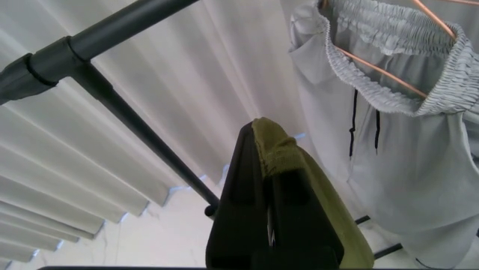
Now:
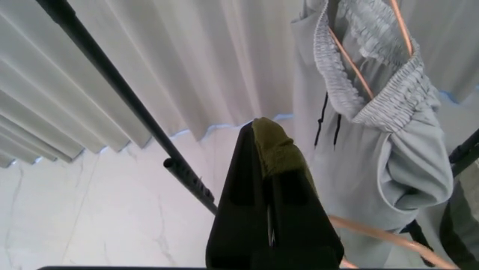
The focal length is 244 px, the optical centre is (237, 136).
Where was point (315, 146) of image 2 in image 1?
[350, 157]
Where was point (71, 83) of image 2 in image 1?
[84, 158]
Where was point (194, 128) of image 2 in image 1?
[210, 172]
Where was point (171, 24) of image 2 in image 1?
[170, 79]
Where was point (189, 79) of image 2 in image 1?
[195, 125]
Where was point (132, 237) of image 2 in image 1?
out of view
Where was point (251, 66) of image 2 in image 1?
[253, 98]
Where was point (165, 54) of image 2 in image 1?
[169, 108]
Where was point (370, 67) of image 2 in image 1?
[395, 64]
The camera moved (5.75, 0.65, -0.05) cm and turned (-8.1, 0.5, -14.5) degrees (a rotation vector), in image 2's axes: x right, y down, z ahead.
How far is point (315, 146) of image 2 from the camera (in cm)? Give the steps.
Match in image 1: (350, 157)
Lens distortion: small
Corrected for the turn = (350, 157) rotated by (8.1, -0.5, 14.5) degrees = (342, 150)
Disparity in x = 342 - 315 = 27 px
Pixels from centre = 342 - 237 = 105 px
Depth = (focal length * move right - pixels from centre * move ahead) / disparity = (244 * 5.75 - 105 * (-0.05)) / 27 = (1403 - (-5.25)) / 27 = 1408.25 / 27 = 52.2 cm
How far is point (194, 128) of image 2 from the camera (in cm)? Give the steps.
Match in image 1: (210, 172)
Lens distortion: small
Corrected for the turn = (210, 172) rotated by (8.1, -0.5, 14.5) degrees = (204, 130)
Disparity in x = 204 - 194 = 10 px
Pixels from centre = 204 - 237 = -33 px
Depth = (focal length * move right - pixels from centre * move ahead) / disparity = (244 * 5.75 - (-33) * (-0.05)) / 10 = (1403 - 1.65) / 10 = 1401.35 / 10 = 140.1 cm
